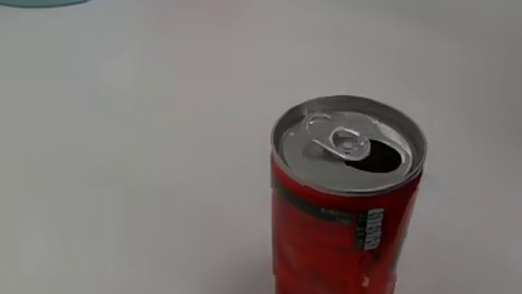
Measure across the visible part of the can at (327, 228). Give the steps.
Physical size ≈ 4.9 cm
Endpoints: (272, 228), (407, 228)
Size in the image = 407 - 272 = 135 px
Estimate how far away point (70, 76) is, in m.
0.394
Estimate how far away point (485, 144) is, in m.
0.351
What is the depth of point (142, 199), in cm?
29.9
